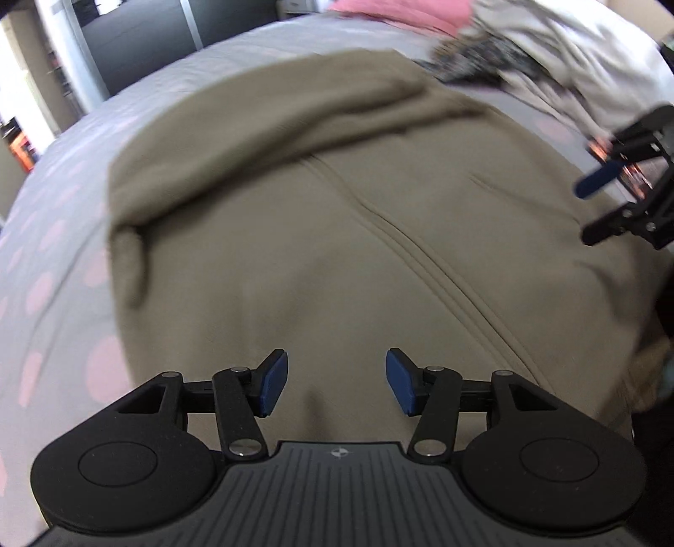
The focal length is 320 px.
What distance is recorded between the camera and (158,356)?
0.703ft

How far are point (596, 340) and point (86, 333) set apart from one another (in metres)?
0.47

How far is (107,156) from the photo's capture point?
516 mm

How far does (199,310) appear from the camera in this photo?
23.5 cm

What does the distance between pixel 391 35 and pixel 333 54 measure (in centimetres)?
59.8

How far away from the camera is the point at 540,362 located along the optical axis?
0.18 meters

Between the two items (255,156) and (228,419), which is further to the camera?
(255,156)

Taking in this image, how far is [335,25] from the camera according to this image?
897 mm

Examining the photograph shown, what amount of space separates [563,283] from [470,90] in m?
0.42

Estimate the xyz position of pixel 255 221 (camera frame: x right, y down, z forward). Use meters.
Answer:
(-0.078, -0.057, 0.284)

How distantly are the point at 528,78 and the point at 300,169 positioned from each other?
44.9 centimetres

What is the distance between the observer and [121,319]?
0.23 meters

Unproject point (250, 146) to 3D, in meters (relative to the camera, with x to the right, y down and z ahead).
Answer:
(-0.092, -0.140, 0.293)

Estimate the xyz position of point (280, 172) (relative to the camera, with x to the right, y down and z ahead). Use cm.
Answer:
(-6.3, -11.7, 31.7)

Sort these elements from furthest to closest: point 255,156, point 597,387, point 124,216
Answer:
point 255,156 → point 124,216 → point 597,387

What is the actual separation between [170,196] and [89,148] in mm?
676

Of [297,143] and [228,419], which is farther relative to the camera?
[297,143]

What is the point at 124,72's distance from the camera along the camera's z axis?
1.46m

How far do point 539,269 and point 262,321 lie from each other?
0.22 m

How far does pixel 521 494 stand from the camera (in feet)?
0.13

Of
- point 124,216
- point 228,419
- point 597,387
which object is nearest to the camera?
point 228,419

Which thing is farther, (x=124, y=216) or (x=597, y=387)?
(x=124, y=216)

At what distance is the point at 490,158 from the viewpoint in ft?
1.01
